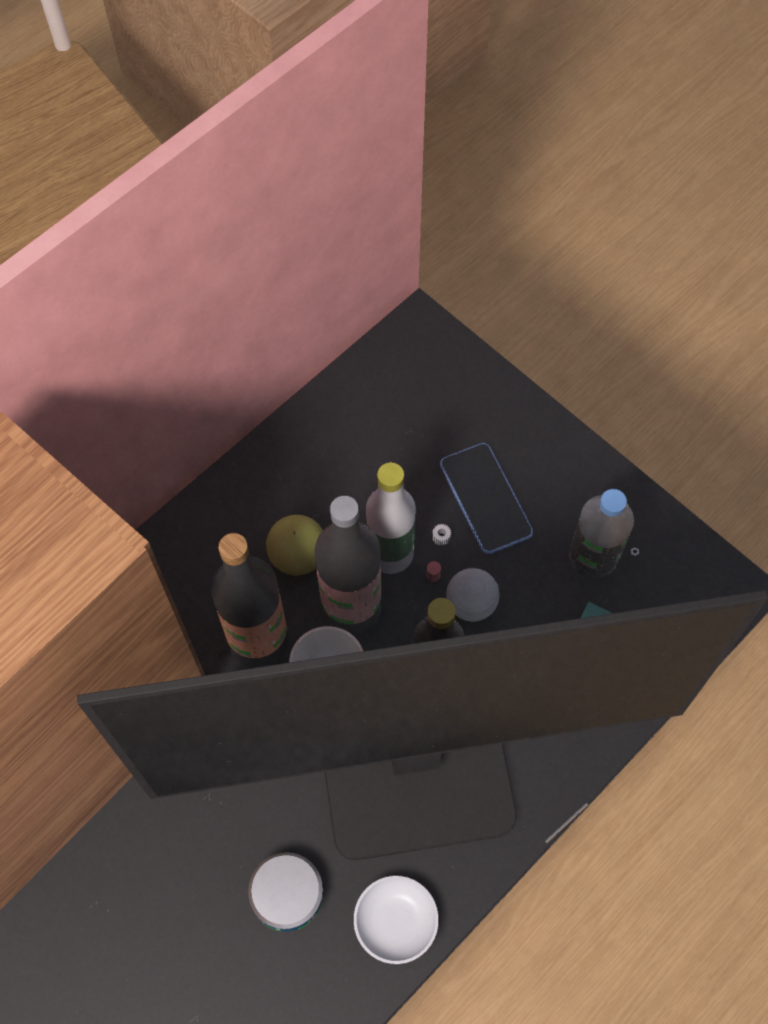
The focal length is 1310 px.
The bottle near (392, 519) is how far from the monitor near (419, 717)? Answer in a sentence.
The straight-line distance between the monitor near (419, 717) and the bottle near (392, 519) is 1.0 ft.

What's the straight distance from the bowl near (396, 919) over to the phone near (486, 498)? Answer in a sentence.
The estimated distance from the phone near (486, 498) to the bowl near (396, 919) is 1.8 ft.

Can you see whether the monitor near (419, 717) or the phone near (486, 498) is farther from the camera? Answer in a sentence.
As for the monitor near (419, 717) and the phone near (486, 498), the farther away is the phone.

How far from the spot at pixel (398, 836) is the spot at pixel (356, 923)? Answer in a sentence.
The 3D distance between the spot at pixel (356, 923) and the spot at pixel (398, 836) comes to 0.4 ft.

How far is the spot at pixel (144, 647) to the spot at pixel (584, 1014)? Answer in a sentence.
From the spot at pixel (144, 647) to the spot at pixel (584, 1014) it is 3.7 ft.

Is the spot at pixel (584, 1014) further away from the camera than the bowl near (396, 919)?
yes

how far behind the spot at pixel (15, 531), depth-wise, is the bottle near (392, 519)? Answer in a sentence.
Relative to the camera, the bottle near (392, 519) is deeper than the spot at pixel (15, 531) by 1.1 ft.

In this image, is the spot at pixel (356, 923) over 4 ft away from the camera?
yes

